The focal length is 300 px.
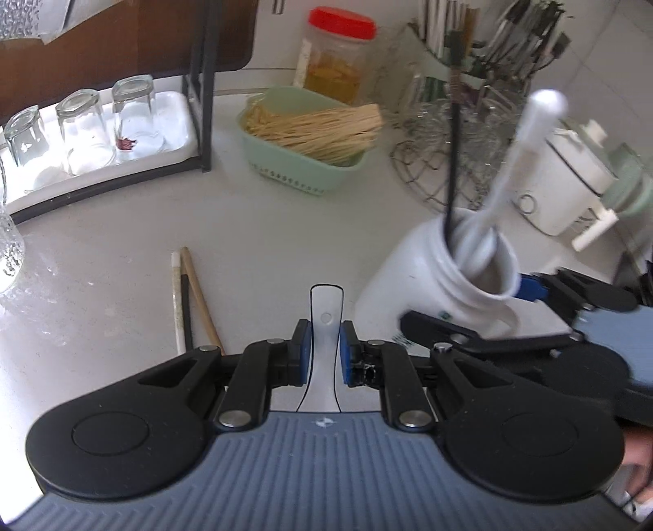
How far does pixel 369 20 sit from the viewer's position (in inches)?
12.23

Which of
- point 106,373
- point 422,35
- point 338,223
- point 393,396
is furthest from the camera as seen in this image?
point 422,35

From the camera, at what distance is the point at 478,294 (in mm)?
154

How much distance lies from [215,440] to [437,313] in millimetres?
146

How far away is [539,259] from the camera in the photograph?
408 mm

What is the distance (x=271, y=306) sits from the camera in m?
0.25

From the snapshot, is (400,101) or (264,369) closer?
(264,369)

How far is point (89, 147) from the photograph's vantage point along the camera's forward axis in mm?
249

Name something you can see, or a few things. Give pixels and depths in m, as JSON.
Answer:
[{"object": "white appliance", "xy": [571, 180], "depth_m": 0.356}, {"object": "white ceramic spoon", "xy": [325, 302], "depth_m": 0.150}, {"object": "red-lidded jar", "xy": [339, 53], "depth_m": 0.328}, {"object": "white jar", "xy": [433, 286], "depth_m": 0.168}, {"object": "grey countertop", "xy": [123, 245], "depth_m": 0.235}]

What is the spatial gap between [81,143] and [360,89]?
15.49 inches

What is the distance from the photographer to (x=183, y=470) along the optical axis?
1.62 inches

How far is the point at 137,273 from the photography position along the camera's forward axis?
0.23 metres

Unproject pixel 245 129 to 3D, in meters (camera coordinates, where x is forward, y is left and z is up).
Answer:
(0.279, 0.081, 0.128)

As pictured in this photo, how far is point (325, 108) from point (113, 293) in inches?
12.23

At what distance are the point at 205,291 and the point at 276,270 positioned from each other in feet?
0.22

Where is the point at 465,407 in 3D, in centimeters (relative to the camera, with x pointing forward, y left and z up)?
(6.0, -3.3, -3.5)

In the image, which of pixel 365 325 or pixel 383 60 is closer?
pixel 365 325

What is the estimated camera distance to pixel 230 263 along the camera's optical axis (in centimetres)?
26.0
